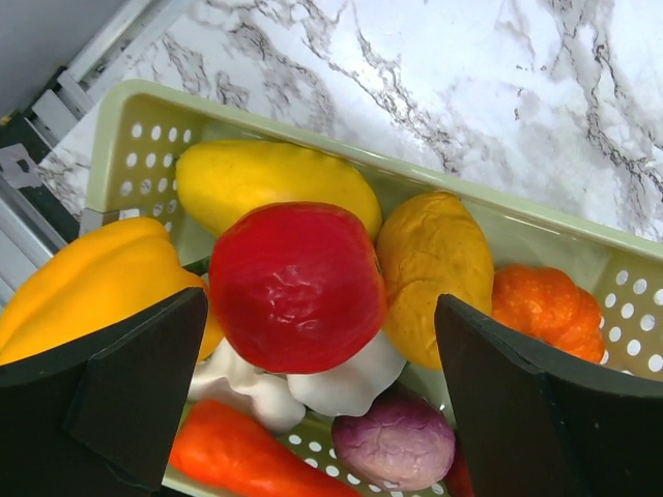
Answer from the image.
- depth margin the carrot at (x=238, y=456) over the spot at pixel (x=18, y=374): 5.6 inches
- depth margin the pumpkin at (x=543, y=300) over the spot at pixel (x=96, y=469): 4.9 inches
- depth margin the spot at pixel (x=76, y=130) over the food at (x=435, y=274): 3.4 inches
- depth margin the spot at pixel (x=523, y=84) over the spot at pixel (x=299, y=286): 3.3 inches
